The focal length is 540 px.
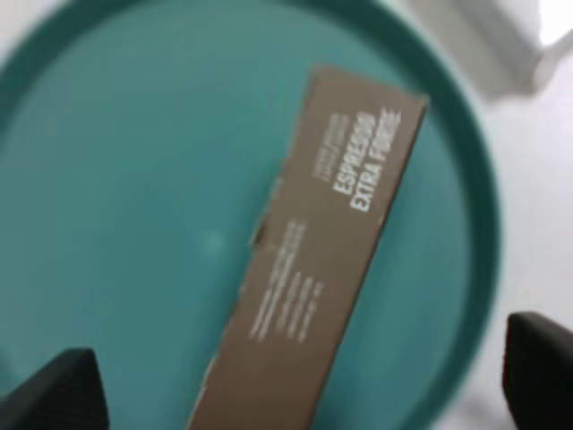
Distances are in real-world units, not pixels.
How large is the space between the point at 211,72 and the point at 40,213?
86 mm

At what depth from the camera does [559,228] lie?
20.0cm

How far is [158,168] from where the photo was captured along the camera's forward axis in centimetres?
21.4

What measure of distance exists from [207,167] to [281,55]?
0.174ft

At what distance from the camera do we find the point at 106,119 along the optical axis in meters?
0.214

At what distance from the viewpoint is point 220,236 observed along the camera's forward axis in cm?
21.2

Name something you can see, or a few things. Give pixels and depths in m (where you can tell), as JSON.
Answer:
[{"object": "plate", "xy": [135, 179], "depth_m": 0.214}, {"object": "carton", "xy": [314, 268]}]

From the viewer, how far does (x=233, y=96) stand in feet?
0.704

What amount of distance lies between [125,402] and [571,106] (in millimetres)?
200

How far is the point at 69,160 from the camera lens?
214 millimetres

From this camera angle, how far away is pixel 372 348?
20.3 cm

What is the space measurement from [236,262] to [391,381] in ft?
0.237

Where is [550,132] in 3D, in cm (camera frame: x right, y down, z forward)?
(9.7, -2.9, 20.2)

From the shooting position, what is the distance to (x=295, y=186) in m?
0.145

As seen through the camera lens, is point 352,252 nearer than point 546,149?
Yes

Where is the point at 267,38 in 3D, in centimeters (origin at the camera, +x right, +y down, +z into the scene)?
(-0.7, -6.8, 21.5)

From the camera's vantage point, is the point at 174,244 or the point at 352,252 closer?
the point at 352,252
